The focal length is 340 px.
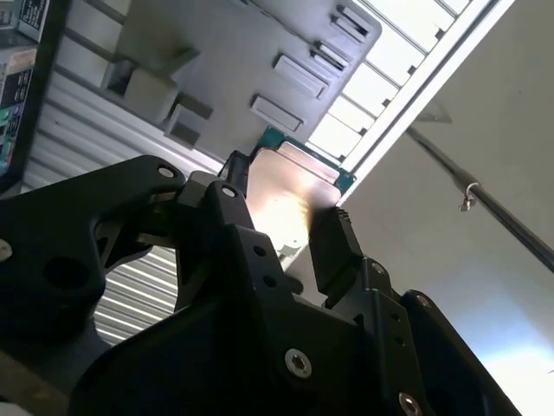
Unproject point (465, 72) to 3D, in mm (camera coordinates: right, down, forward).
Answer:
(641, -458, 1150)

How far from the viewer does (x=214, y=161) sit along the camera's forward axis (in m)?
0.412

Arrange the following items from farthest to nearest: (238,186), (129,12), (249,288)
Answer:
(129,12), (238,186), (249,288)

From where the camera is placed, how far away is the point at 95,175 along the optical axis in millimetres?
88

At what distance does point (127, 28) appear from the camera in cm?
33.0

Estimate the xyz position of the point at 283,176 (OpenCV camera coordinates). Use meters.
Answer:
(0.003, -0.013, 0.142)

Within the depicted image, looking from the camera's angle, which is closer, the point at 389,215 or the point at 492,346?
the point at 389,215

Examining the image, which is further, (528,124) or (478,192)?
(528,124)

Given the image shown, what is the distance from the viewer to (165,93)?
22.9cm

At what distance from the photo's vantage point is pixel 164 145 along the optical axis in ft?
1.307

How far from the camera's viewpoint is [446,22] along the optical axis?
336mm

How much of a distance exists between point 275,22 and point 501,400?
13.30 inches

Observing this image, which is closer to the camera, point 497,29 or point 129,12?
point 129,12

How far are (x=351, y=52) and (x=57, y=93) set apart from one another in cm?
31.2

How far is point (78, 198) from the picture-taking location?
7.9cm

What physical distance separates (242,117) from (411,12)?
0.648 feet

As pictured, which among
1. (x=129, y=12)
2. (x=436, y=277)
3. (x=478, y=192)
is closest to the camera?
(x=129, y=12)

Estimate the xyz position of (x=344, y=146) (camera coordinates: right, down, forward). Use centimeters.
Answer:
(8.1, -7.2, 40.4)

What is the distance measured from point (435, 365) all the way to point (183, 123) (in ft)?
1.139

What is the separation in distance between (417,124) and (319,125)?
99.8cm

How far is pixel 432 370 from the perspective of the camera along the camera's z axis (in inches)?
3.73

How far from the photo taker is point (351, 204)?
1.424 meters

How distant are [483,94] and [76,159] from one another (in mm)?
1291
